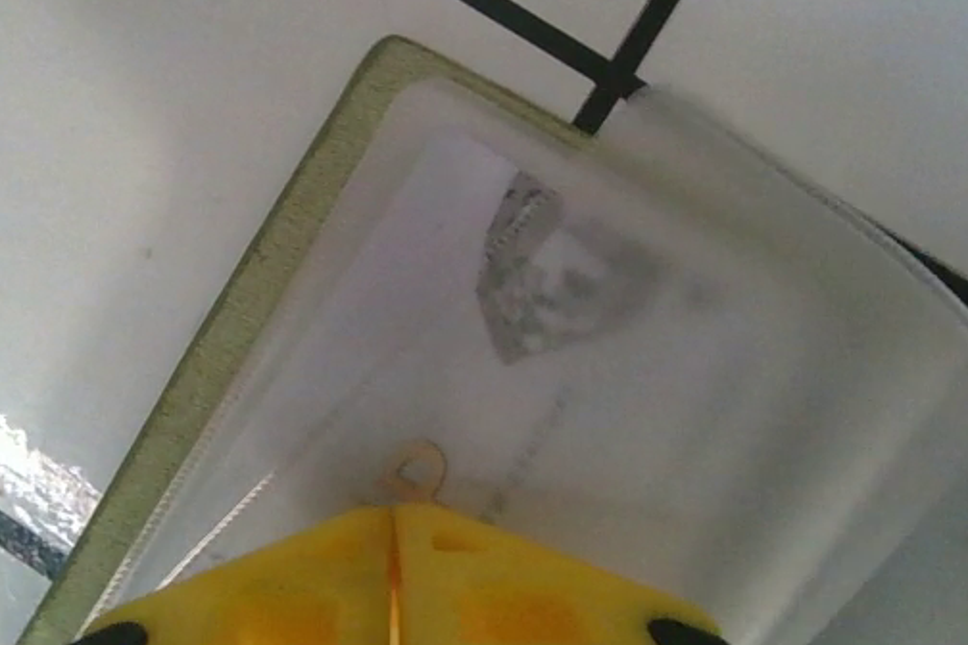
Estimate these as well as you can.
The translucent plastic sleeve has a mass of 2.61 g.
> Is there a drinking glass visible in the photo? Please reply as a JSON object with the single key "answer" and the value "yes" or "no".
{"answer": "no"}
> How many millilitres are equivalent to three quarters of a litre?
750 millilitres
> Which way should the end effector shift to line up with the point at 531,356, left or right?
Right.
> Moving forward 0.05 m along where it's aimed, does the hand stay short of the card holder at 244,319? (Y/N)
N.
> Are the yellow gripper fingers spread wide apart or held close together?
The yellow gripper fingers are held close together.
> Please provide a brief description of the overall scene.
A translucent plastic sleeve with a faint grey printed image showing through it rests over a flat item with a greenish edge. The surface beneath is pale and marked with dark lines. Yellow gripper fingers extend into view from the bottom.
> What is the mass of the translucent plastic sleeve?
2.61 g
